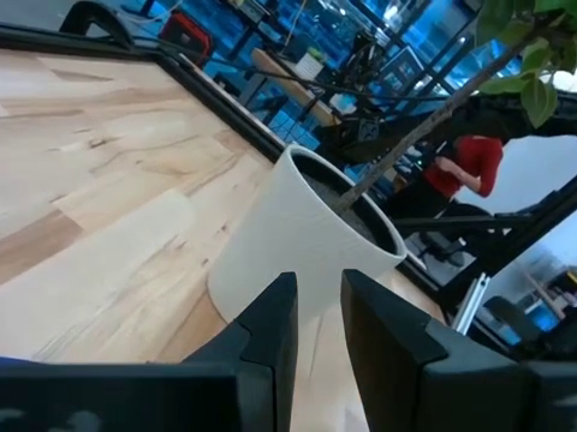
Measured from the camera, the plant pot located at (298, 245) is 11 in away.
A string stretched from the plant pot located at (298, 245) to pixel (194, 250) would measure 5 in.
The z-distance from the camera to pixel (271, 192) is 12 in.
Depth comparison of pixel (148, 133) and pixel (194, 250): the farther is pixel (148, 133).
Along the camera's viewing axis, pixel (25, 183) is 12 in out.
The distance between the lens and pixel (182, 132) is 22 in.
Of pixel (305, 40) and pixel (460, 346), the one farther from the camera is pixel (305, 40).
